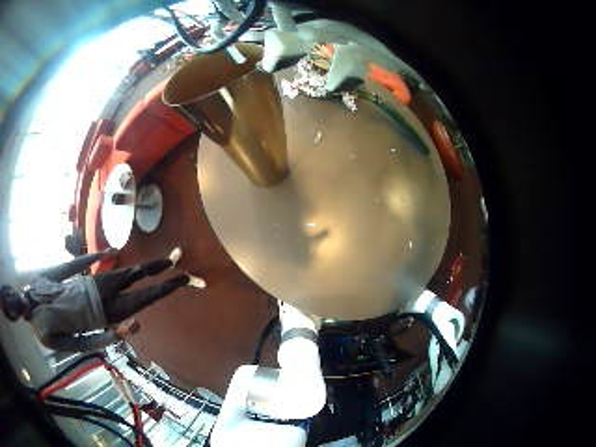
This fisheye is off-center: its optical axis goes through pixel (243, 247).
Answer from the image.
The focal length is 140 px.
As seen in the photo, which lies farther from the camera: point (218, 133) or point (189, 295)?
point (189, 295)
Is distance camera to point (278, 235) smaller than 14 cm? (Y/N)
N
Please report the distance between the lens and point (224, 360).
141.9 cm
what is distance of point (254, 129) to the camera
11.5 cm
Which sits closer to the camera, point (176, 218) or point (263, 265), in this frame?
point (263, 265)
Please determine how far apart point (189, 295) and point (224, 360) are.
94.1 cm
